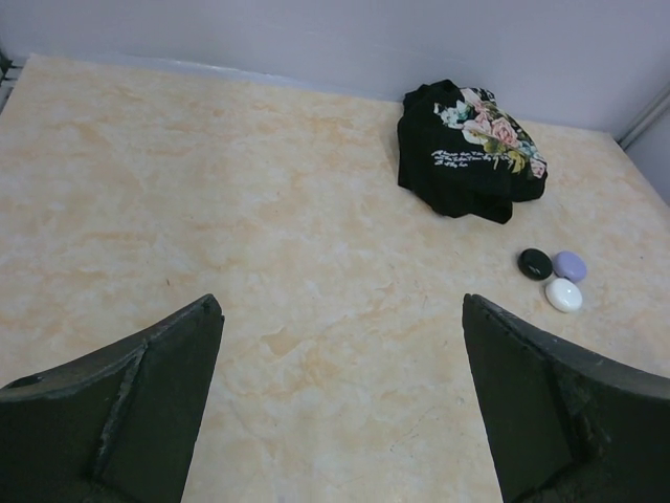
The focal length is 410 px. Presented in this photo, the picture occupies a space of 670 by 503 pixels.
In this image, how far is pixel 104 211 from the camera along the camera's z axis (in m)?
0.461

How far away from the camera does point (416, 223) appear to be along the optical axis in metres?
0.578

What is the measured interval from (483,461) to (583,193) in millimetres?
546

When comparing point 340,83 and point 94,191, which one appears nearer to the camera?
point 94,191

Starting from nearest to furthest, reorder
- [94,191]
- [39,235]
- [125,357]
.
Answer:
[125,357], [39,235], [94,191]

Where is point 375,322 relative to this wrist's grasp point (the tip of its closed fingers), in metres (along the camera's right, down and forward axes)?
(0.039, 0.061, 0.318)

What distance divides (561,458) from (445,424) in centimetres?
36.7

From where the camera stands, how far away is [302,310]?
17.76 inches

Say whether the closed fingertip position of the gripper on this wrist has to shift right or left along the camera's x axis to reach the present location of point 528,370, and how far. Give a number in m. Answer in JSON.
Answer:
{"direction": "right", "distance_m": 0.044}

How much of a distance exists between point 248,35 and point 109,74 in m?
0.215

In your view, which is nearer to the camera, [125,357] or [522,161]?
[125,357]

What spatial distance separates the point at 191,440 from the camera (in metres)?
0.119

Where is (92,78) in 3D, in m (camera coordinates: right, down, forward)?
(-0.358, -0.252, 0.585)

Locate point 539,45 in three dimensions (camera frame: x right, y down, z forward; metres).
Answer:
(0.354, -0.366, 0.718)

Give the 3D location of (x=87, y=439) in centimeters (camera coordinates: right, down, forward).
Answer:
(-4.5, 3.3, 7.1)

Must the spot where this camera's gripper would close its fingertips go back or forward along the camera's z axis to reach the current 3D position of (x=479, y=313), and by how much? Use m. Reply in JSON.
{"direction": "back", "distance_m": 0.019}

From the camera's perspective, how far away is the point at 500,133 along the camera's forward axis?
68.3cm

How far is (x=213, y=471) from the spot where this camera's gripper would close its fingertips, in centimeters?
27.6

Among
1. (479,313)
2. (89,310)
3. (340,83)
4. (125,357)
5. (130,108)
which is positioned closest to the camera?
(125,357)

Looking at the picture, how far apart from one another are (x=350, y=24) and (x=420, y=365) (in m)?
0.525

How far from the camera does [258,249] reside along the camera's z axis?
1.585ft

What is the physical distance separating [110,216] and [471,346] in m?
0.448

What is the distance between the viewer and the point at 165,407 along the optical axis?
10.2cm

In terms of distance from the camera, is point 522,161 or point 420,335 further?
point 522,161

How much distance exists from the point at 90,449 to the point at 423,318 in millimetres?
441

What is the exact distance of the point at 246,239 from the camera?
0.488 meters

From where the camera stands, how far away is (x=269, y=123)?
24.60 inches
